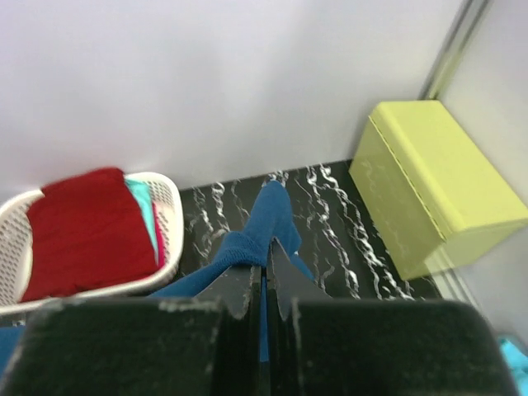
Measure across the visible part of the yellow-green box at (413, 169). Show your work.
Physical size ≈ 33.6 cm
Edge pixels: (372, 110), (475, 259)
Size in the image = √((475 - 372)² + (259 - 110)²) = 181 px
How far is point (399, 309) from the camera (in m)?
0.03
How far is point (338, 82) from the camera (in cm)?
58.4
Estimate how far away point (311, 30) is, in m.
0.49
